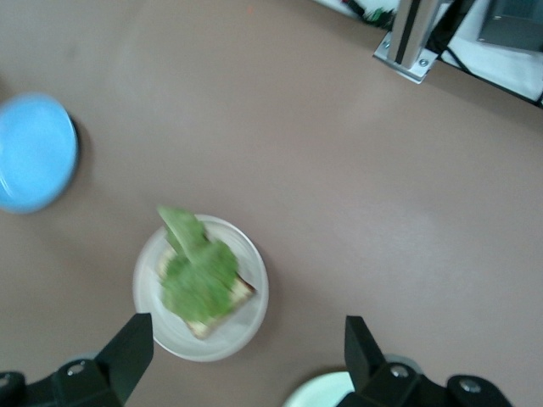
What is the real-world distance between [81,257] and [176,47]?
39.0 cm

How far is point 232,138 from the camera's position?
20.37 inches

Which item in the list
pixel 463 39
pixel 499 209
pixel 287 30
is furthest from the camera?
pixel 287 30

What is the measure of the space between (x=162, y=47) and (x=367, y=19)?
0.346 meters

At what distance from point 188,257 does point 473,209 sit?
15.60 inches

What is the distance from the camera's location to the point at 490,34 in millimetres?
443

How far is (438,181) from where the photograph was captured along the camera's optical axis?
0.447 meters

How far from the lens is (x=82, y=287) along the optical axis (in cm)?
52.8

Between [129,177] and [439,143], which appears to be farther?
[129,177]

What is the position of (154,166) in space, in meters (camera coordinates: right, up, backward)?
(-0.194, 0.063, -0.536)

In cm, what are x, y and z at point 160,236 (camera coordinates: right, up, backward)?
(-17.0, -4.7, -49.3)

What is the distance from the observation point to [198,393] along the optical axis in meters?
0.467

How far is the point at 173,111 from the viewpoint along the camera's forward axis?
0.545 m

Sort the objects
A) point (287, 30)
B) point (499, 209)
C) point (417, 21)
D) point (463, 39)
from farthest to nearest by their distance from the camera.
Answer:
point (287, 30), point (463, 39), point (499, 209), point (417, 21)

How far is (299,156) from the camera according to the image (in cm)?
49.2

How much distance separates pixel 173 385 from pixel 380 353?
45.5cm

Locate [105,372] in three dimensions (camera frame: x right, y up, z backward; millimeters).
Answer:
(-58, -58, -112)

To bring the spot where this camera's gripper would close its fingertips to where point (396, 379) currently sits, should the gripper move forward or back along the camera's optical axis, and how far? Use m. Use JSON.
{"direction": "back", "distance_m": 0.064}

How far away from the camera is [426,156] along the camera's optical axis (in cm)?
45.5

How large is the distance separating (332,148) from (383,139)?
0.240 feet

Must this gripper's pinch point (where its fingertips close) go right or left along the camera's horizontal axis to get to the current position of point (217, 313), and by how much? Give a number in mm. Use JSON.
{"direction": "left", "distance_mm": 68}

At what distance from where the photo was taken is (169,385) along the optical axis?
477 mm

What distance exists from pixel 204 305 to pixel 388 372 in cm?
39.1

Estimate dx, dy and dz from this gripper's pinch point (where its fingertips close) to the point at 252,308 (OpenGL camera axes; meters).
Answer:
(-0.019, -0.085, -0.295)

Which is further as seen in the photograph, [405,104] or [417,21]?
[405,104]

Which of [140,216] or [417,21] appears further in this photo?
[140,216]

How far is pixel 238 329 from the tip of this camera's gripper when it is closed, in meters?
0.317
